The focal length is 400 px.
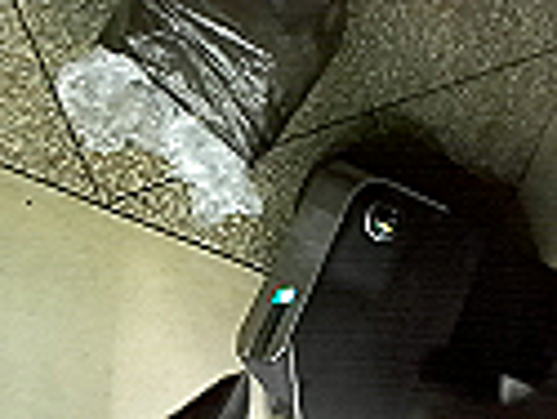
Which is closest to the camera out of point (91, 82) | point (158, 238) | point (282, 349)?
point (282, 349)

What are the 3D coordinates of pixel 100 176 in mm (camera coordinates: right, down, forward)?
(-310, -59, 732)

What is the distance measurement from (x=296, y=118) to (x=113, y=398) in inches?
24.87

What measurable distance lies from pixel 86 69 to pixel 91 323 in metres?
0.441

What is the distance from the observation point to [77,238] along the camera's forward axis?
2.440 ft

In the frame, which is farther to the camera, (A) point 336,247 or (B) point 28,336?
(B) point 28,336

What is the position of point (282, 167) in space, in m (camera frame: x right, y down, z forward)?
(0.010, -0.080, 0.763)

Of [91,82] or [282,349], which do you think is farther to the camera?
[91,82]

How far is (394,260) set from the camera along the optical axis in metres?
0.537

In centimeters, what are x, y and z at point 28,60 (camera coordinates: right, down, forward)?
(-38.9, -23.4, 66.3)

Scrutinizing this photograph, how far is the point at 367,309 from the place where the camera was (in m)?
0.533

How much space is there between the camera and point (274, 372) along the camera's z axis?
1.762ft

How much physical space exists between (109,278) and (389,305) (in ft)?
1.665

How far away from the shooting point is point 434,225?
555 millimetres

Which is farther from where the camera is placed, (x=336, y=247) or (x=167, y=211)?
(x=167, y=211)

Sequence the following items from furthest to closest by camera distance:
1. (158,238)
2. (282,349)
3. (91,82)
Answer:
(158,238), (91,82), (282,349)

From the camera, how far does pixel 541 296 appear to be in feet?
2.124

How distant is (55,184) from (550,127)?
0.973 meters

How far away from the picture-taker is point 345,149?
0.775m

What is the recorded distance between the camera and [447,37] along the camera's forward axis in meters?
0.808

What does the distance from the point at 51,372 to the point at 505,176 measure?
929 mm

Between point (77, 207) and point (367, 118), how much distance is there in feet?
1.742

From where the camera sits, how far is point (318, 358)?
1.718ft
